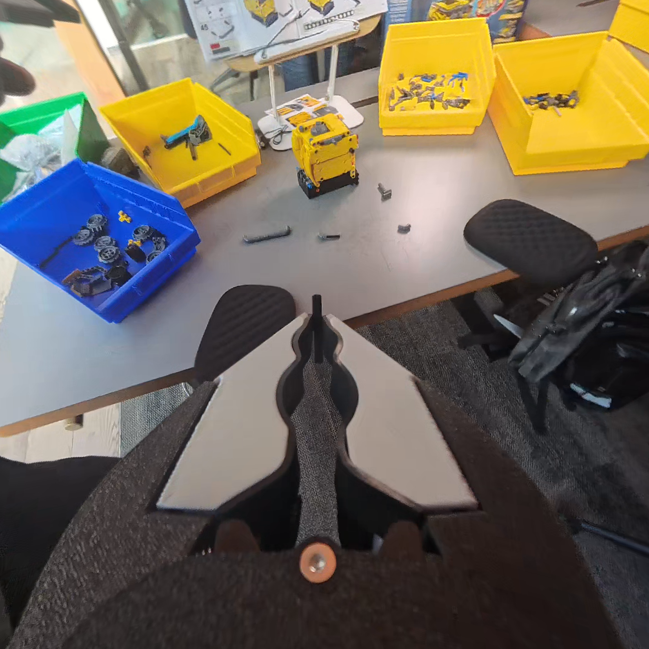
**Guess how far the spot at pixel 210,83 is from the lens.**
About 2745 millimetres from the camera.

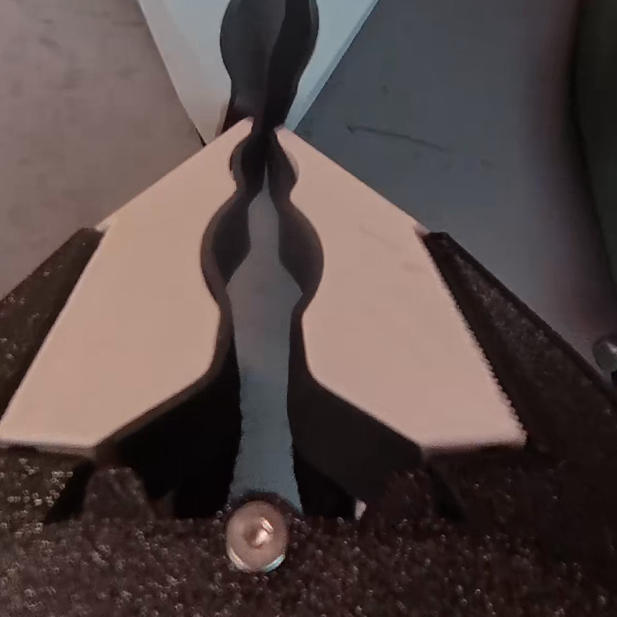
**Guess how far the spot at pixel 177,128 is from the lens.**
About 149 millimetres from the camera.

